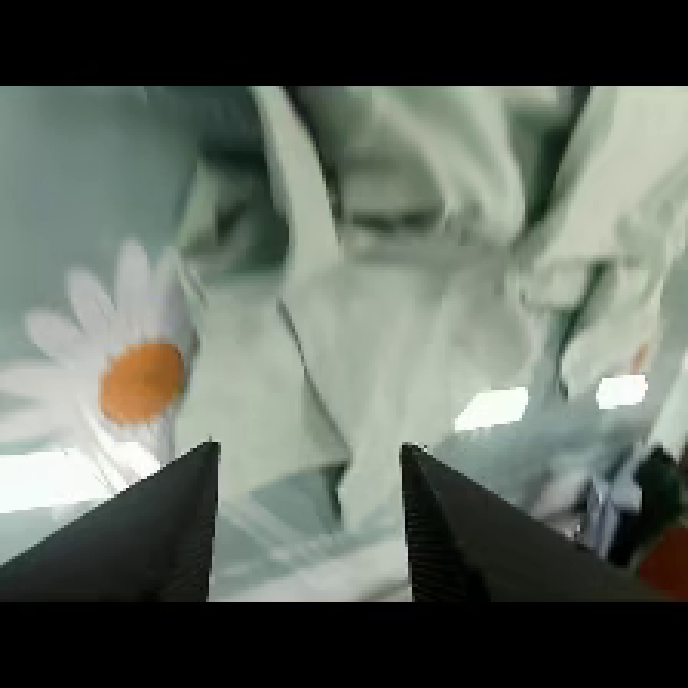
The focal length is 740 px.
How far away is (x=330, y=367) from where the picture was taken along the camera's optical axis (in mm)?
370

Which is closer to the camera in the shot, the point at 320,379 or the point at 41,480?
the point at 41,480

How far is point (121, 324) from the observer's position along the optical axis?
0.27 metres

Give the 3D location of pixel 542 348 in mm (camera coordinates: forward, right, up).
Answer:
(564, 169, 5)

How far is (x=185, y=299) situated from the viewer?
286 millimetres

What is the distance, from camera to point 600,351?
0.67 metres

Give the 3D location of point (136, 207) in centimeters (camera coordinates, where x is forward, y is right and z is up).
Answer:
(25.6, -6.4, 5.2)

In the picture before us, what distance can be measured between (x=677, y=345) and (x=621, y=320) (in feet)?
0.74

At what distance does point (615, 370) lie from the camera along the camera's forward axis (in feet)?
2.38

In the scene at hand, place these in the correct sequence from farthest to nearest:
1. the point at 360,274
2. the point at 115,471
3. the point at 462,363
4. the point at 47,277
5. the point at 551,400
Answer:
the point at 551,400 → the point at 462,363 → the point at 360,274 → the point at 115,471 → the point at 47,277

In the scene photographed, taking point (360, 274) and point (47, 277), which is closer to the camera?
point (47, 277)

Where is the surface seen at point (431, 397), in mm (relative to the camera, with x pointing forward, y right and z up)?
(463, 70, -26)

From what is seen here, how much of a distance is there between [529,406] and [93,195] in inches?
17.26

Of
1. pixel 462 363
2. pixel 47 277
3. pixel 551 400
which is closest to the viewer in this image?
pixel 47 277

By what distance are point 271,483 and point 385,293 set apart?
11.4 cm

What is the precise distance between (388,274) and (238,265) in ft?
0.34

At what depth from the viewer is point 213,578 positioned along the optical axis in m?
0.36

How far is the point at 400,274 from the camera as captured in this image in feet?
1.27

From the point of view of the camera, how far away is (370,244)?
35.9cm

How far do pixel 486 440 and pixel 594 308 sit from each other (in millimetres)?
155

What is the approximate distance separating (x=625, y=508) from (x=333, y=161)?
643 millimetres

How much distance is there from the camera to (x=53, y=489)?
272 mm

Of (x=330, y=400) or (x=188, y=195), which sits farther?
(x=330, y=400)
